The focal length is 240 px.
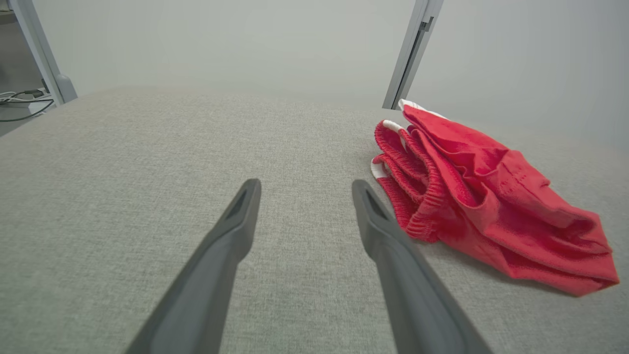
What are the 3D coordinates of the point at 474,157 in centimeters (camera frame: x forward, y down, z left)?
(17.2, -0.8, -11.6)

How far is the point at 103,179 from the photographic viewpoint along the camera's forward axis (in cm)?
20.7

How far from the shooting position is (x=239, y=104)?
36.3 cm

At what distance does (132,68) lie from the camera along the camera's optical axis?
67.1 cm

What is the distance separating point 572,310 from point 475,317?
8.1cm

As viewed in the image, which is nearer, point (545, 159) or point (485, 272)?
point (485, 272)

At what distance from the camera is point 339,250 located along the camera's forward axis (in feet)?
0.582

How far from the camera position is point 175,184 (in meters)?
0.210

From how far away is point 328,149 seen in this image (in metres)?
0.281

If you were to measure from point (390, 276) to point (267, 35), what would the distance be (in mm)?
679

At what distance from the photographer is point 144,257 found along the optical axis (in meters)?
0.157

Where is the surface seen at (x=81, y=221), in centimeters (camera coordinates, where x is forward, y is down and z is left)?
(17.1, 4.0, 17.2)

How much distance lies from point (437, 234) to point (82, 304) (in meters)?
0.236

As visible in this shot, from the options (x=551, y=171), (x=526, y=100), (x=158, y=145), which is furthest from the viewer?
(x=526, y=100)

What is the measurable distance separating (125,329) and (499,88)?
930 mm

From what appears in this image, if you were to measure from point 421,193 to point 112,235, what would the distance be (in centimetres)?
23.1

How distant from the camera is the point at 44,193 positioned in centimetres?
18.7

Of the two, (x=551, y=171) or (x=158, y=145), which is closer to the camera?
(x=158, y=145)

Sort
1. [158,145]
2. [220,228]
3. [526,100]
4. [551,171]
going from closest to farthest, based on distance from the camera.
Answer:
[220,228], [158,145], [551,171], [526,100]

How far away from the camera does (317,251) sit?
0.175 meters

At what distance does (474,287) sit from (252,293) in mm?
154

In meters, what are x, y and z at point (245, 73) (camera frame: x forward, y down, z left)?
(0.677, -0.267, 0.193)
